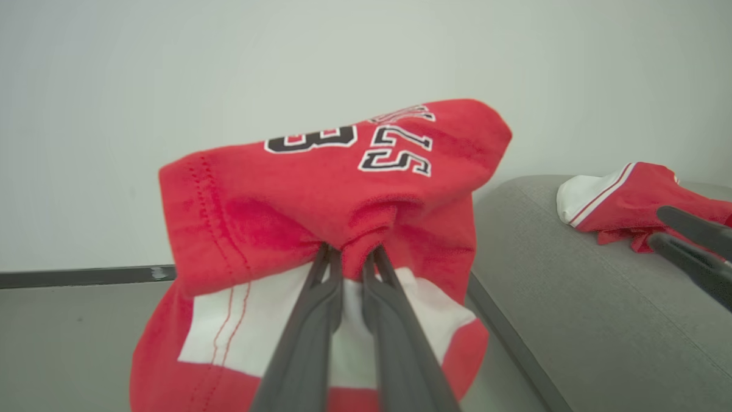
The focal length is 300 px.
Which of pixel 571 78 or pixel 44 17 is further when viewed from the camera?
pixel 571 78

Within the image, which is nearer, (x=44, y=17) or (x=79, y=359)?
(x=44, y=17)

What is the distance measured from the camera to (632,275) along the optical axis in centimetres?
44.8

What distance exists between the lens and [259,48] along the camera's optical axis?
0.439m

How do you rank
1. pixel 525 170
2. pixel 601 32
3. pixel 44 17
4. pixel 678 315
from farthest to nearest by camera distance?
pixel 525 170 > pixel 601 32 > pixel 678 315 > pixel 44 17

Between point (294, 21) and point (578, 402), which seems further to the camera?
point (578, 402)

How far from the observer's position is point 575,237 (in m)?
0.516

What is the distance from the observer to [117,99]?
1.402 feet

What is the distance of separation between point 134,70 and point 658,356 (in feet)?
2.699

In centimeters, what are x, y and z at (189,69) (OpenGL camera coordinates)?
(-26.0, 20.1, -43.1)

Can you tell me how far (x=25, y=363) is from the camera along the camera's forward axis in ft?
1.516

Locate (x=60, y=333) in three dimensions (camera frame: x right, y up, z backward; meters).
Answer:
(-0.561, -0.235, -0.515)

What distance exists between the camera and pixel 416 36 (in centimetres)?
48.8

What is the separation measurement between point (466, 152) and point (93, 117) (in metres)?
0.561

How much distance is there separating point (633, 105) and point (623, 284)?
20.09 inches

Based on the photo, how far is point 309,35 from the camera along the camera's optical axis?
1.464ft

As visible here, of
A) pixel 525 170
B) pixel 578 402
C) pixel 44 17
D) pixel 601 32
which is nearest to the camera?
pixel 44 17

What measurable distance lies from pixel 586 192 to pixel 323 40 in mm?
502

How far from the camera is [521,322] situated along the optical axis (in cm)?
59.0

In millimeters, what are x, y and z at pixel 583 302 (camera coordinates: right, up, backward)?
(345, -153, -482)

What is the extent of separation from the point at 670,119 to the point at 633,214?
0.580 metres

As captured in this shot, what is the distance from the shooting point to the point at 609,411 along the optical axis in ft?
1.442

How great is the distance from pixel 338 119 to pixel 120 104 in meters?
0.338
